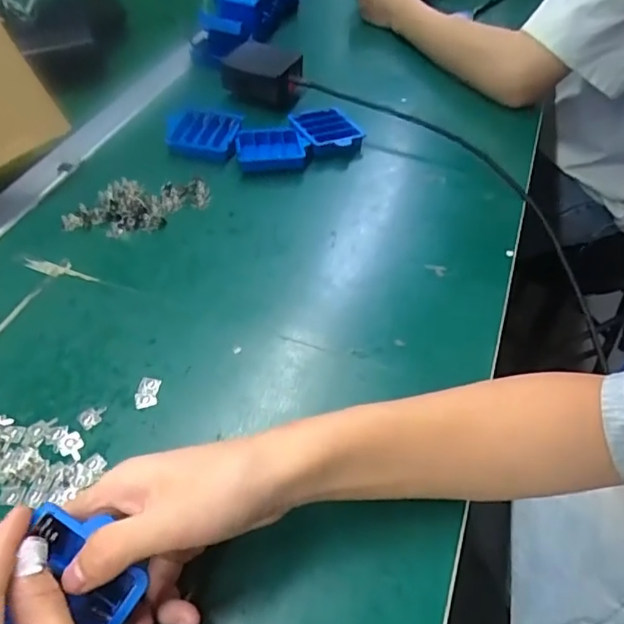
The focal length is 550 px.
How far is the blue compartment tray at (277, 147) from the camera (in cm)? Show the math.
Opposite edges: (236, 151), (308, 148)
Real size: about 7.7 cm
Size in the image = sqrt((308 - 236)^2 + (151 - 148)^2) = 72 px
Depth = focal length * real size / size in the image = 550 * 7.7 / 72 = 58.8 cm
